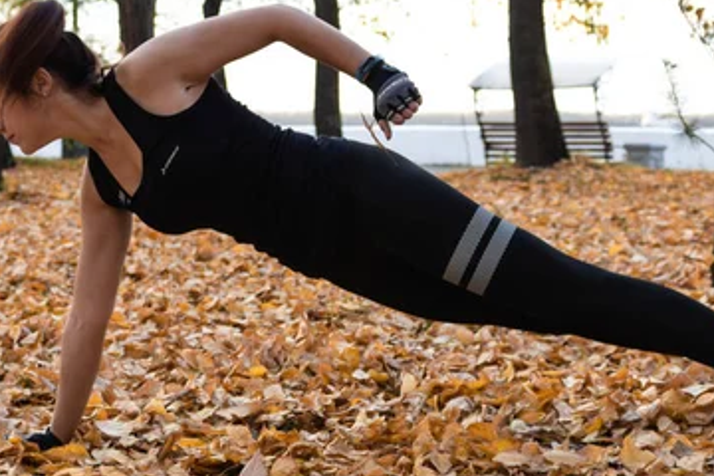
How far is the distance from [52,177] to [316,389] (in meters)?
12.5

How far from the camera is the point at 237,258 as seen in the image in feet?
28.0

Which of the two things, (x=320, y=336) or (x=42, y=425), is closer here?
(x=42, y=425)

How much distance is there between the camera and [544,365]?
5236 millimetres

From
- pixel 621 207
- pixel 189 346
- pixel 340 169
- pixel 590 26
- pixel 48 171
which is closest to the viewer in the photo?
pixel 340 169

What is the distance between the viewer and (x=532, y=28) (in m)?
15.3

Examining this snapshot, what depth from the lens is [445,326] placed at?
19.8 feet

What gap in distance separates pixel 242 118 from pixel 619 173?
12.0m

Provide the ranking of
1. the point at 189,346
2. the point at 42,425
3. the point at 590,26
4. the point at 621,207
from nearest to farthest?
the point at 42,425 < the point at 189,346 < the point at 621,207 < the point at 590,26

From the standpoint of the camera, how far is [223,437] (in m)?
4.34

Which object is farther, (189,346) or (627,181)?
(627,181)

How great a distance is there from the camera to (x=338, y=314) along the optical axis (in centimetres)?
647

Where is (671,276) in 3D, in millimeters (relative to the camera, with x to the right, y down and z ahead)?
(1714, 211, 7563)

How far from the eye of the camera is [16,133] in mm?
3643

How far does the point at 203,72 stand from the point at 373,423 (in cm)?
142

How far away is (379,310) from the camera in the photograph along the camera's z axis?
21.6ft

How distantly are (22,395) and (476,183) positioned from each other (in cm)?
983

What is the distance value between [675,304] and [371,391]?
1560 mm

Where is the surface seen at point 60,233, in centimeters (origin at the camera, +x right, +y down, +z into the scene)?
(-217, -4, 1017)

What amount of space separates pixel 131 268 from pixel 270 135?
4650 millimetres

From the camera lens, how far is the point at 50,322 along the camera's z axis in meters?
6.26

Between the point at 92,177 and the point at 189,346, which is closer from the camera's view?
the point at 92,177

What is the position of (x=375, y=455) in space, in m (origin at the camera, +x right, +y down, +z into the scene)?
(0.06, 0.64, 4.13)
